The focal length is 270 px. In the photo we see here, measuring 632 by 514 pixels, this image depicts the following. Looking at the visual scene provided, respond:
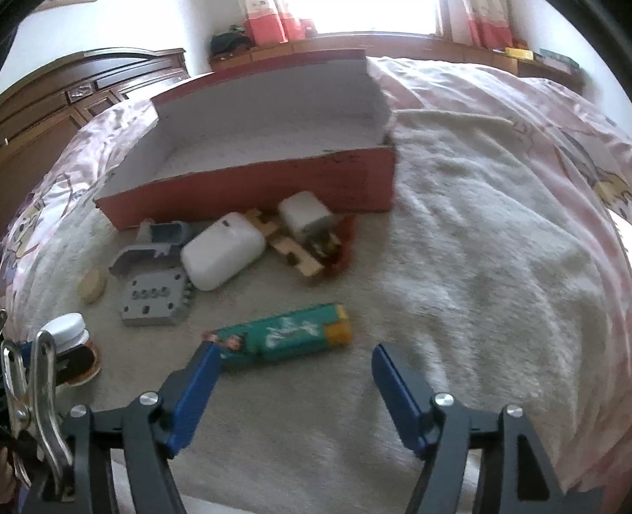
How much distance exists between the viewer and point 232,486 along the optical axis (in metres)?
0.09

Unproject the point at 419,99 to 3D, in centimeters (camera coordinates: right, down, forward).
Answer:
(14.8, -22.2, 30.2)

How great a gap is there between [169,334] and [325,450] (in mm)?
118

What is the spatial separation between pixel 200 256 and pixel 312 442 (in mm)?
126

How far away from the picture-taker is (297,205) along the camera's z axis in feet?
0.53

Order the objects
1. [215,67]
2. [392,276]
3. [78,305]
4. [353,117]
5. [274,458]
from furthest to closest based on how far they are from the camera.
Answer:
[215,67]
[353,117]
[78,305]
[392,276]
[274,458]

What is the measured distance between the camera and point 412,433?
0.208ft

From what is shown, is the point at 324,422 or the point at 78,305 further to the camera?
the point at 78,305

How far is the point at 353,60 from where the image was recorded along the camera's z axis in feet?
0.71

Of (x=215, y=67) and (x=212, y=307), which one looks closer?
(x=212, y=307)

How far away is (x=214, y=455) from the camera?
3.86 inches

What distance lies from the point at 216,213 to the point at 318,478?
0.19 m

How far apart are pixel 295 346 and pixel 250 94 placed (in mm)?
280

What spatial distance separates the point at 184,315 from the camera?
15.2cm

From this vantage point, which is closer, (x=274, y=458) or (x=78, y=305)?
(x=274, y=458)

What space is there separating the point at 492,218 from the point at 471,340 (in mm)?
94

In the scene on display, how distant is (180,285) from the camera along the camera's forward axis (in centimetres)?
15.9

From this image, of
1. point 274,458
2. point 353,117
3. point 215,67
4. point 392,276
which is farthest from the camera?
point 215,67

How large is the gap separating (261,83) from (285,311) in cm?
25.5

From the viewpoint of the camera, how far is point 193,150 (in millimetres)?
297

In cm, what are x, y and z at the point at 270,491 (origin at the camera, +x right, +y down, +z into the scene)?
(-1.9, 11.0, 8.6)

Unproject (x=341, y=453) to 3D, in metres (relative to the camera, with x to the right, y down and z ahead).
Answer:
(0.014, 0.089, 0.096)

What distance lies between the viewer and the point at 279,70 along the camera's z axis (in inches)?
9.24
